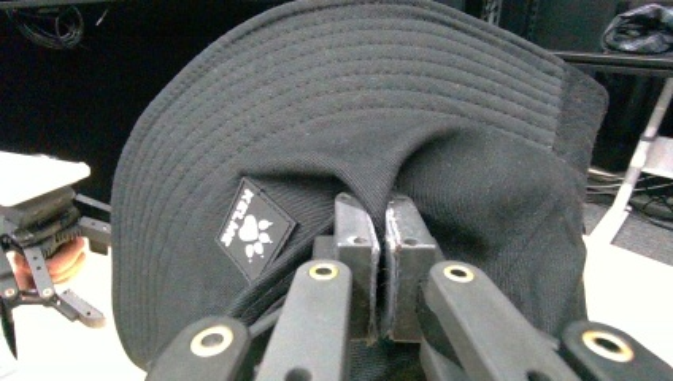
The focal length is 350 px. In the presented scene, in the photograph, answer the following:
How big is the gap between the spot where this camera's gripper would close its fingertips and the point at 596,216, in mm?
1971

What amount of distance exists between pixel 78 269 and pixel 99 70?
0.92 meters

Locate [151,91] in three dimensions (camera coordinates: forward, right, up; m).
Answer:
(1.131, -0.607, 0.326)

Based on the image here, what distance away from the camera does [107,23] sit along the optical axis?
982 mm

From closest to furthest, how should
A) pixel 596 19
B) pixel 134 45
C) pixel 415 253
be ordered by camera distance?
pixel 415 253
pixel 134 45
pixel 596 19

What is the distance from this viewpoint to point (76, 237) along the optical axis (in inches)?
12.55

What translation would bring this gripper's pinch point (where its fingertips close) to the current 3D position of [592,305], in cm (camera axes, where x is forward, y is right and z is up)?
(25.0, 26.4, -11.6)

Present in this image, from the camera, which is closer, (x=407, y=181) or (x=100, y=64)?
(x=407, y=181)

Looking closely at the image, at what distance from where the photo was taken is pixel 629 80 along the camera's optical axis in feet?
5.41

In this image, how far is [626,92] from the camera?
5.505 ft

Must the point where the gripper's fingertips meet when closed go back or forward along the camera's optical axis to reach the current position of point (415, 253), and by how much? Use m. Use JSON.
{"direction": "back", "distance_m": 0.037}

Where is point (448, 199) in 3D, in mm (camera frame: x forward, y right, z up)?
(107, 35, -3)

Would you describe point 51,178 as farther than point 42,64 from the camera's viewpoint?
No

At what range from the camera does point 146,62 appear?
42.94 inches

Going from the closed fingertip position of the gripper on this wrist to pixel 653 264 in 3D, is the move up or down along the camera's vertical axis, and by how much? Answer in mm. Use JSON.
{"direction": "down", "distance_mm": 81}

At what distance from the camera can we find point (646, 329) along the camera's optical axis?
33.6cm

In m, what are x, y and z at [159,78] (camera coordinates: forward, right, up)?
(1.133, -0.582, 0.369)

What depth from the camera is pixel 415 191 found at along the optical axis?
0.11m

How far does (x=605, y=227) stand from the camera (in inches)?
57.79

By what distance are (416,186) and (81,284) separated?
1.750ft

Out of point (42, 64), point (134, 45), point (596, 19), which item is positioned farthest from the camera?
point (596, 19)

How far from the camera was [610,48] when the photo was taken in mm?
1049

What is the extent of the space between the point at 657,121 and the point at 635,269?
49.20 inches

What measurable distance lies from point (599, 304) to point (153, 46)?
1260 millimetres

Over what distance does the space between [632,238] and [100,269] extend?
1.82 metres

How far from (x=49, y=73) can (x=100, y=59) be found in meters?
0.13

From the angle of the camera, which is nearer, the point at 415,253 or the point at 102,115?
the point at 415,253
